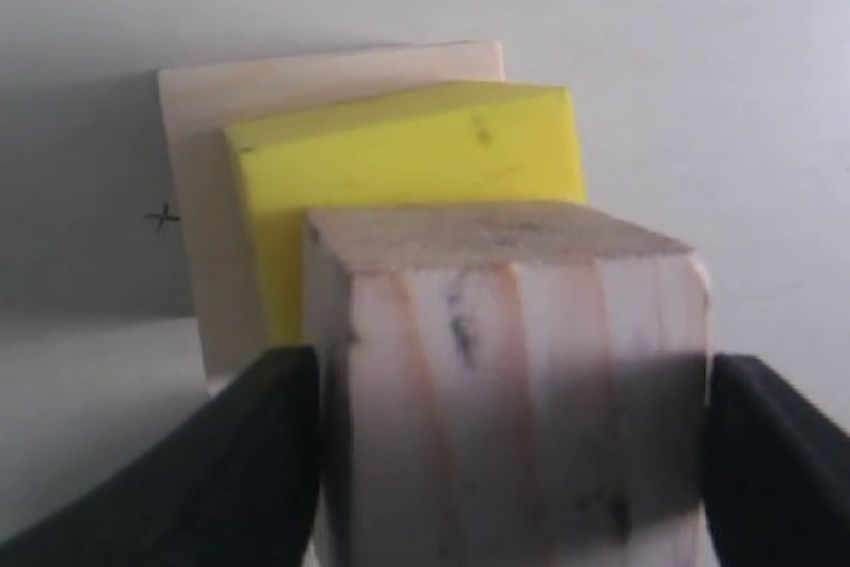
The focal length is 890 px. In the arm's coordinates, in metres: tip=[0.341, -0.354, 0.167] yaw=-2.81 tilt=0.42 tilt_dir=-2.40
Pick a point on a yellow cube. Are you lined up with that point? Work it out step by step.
Yellow cube: at (457, 139)
Spot straight below the gripper: (525, 417)
Error right in the image ≈ 0.006 m, after correcting for the viewing angle (in raw pixels, the point is left of the landing spot)
Error up in the image ≈ 0.032 m
Image right, in the arm's axes = (cos(yaw), sin(yaw)) = (cos(-2.81), sin(-2.81)) = (-0.946, -0.326)
Image up, in the arm's axes = (-sin(yaw), cos(yaw)) = (0.326, -0.946)
Move = error right × image right + error up × image up = 0.006 × (-0.946, -0.326) + 0.032 × (0.326, -0.946) = (0.005, -0.032) m
New position = tip + move = (0.341, -0.354) + (0.005, -0.032) = (0.346, -0.386) m
Distance to move = √(0.005² + (-0.032)²) = 0.032 m
Lined up (within 0.02 m)? 0.032 ≥ 0.02, so no
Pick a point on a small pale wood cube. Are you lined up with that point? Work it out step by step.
Small pale wood cube: at (513, 347)
Spot straight below the gripper: (525, 417)
Error right in the image ≈ -0.006 m
Error up in the image ≈ 0.015 m
Image right, in the arm's axes = (cos(yaw), sin(yaw)) = (cos(-2.81), sin(-2.81)) = (-0.946, -0.326)
Image up, in the arm's axes = (-sin(yaw), cos(yaw)) = (0.326, -0.946)
Move = error right × image right + error up × image up = -0.006 × (-0.946, -0.326) + 0.015 × (0.326, -0.946) = (0.011, -0.012) m
New position = tip + move = (0.341, -0.354) + (0.011, -0.012) = (0.352, -0.366) m
Distance to move = √(0.011² + (-0.012)²) = 0.016 m
Lined up (within 0.02 m)? 0.016 < 0.02, so yes
